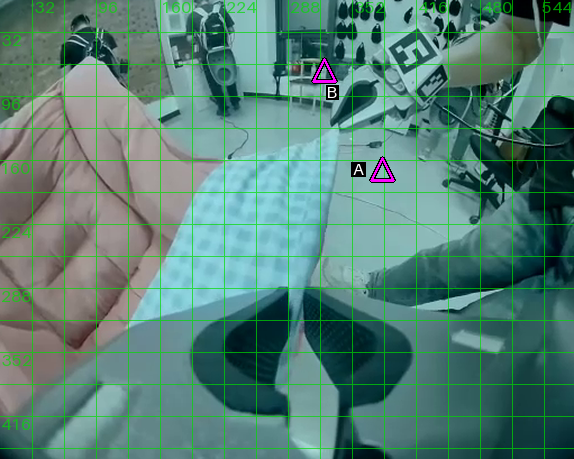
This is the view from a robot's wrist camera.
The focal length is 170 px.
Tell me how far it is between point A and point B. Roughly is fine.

The distance is about 1.7 m.

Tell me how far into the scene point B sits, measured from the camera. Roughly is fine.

Looks like 1.6 m.

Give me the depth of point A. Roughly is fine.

Close to 1.2 m.

